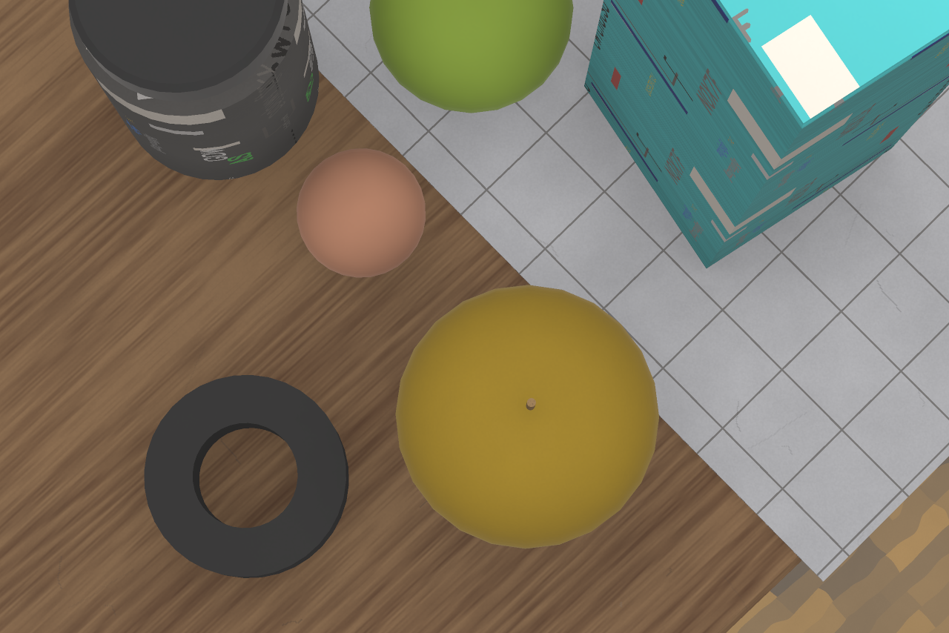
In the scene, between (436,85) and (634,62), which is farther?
(436,85)

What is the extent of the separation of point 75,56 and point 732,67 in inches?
10.86

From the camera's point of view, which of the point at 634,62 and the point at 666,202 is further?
the point at 666,202

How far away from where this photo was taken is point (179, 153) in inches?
28.83

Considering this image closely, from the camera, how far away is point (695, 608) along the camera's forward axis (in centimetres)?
76.1

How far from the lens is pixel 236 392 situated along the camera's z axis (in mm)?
749

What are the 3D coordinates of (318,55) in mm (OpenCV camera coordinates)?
(-50, -83, 781)

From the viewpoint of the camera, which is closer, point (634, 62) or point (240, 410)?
point (634, 62)

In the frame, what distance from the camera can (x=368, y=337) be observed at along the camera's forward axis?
0.77m

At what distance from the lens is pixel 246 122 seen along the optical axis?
70.2cm

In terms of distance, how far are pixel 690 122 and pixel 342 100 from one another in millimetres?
155

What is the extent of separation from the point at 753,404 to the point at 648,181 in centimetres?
7.8

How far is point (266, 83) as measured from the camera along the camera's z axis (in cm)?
67.8

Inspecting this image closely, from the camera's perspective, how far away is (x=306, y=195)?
745 mm

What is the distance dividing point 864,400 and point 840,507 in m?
0.03

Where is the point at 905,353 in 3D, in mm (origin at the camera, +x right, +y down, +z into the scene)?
(136, 12, 770)

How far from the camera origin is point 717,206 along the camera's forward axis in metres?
0.70

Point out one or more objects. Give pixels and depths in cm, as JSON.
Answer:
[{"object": "ball", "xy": [361, 213], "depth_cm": 73.6}]
